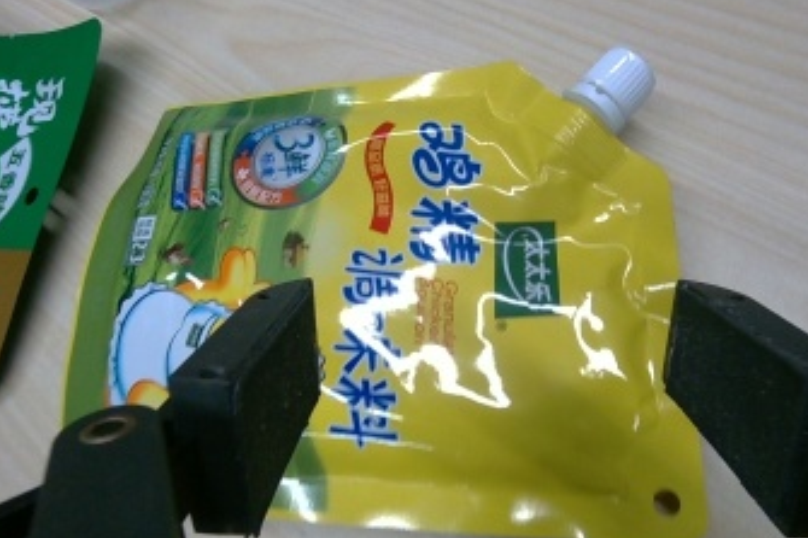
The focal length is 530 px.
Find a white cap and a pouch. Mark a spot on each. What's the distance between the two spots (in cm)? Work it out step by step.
White cap: pixel (613, 85), depth ~ 15.9 cm
Pouch: pixel (440, 269), depth ~ 15.9 cm
Gap in the image plane ~ 7.7 cm
Depth gap = 15.9 - 15.9 = 0.0 cm
Straight-line distance = sqrt(gap in the image plane**2 + depth gap**2) = sqrt(7.7**2 + 0.0**2) = 7.7 cm
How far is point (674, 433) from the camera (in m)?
0.140
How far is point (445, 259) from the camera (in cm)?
16.0
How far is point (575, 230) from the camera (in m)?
0.160
